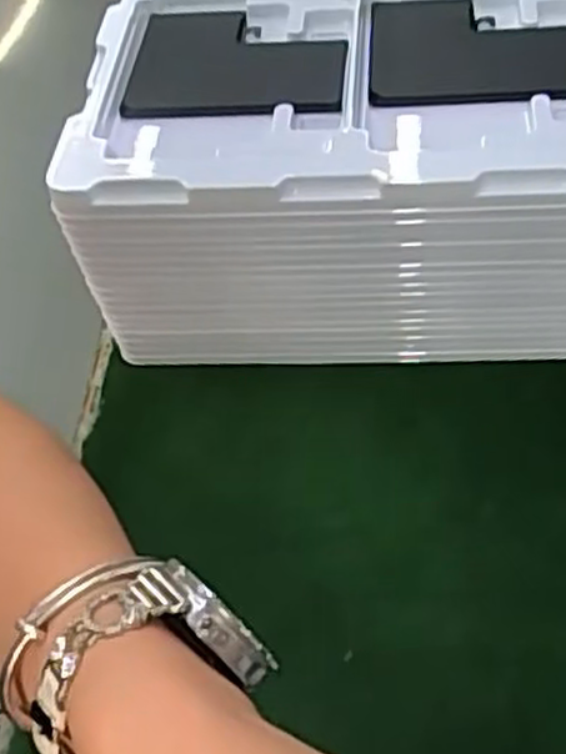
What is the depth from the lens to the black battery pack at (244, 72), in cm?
37.0
